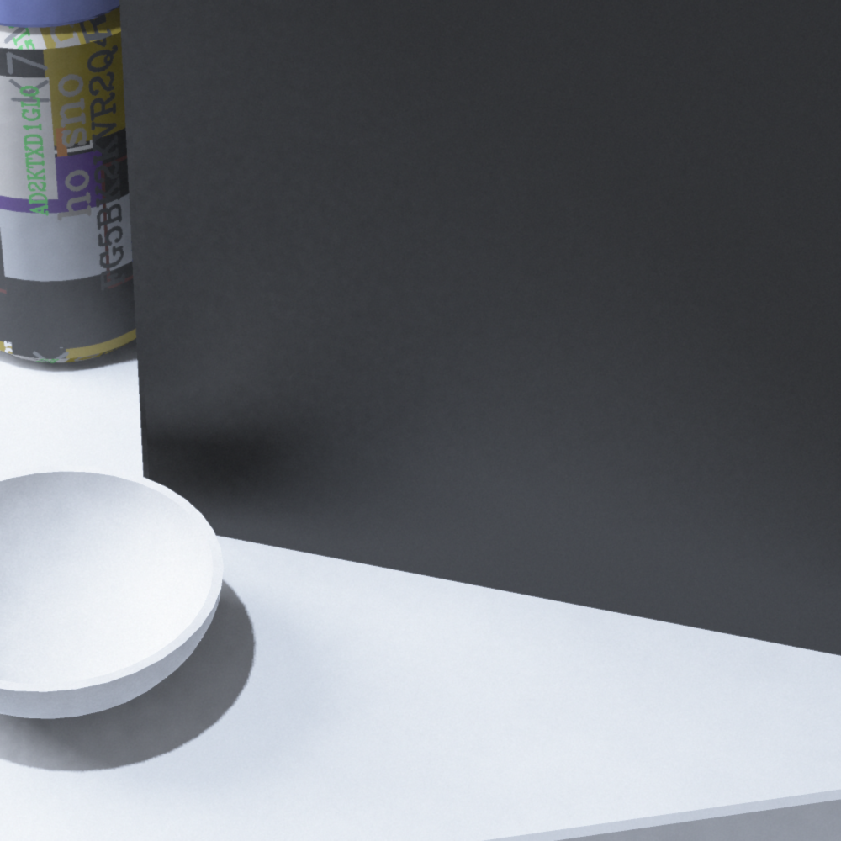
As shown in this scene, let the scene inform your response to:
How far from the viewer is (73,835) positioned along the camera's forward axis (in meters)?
0.56

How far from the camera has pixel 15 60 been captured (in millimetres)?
653

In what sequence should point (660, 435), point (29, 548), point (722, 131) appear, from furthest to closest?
point (29, 548) → point (660, 435) → point (722, 131)

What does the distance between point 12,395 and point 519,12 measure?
0.27 meters

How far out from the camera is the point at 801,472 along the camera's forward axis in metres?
0.59

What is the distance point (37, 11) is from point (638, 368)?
223mm

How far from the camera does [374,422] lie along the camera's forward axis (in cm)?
62.1

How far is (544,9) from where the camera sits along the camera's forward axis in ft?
1.73

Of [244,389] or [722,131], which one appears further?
[244,389]

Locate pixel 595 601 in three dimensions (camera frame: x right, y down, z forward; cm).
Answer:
(5.4, 5.7, 64.3)

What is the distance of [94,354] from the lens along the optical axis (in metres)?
0.73

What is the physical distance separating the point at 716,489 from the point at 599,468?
0.114 feet

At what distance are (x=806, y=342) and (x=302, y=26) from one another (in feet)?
0.53

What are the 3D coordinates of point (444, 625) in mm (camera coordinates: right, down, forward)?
(7, 63, 636)

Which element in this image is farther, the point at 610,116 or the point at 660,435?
the point at 660,435

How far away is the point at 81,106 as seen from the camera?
0.67 metres

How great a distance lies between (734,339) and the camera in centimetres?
57.3

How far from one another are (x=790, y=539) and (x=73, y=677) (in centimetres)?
21.6

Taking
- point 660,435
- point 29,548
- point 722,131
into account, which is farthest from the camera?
point 29,548

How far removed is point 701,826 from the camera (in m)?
0.58

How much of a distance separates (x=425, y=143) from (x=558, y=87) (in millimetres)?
42

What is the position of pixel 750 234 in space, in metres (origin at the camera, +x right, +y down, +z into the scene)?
(0.088, -0.050, 0.552)
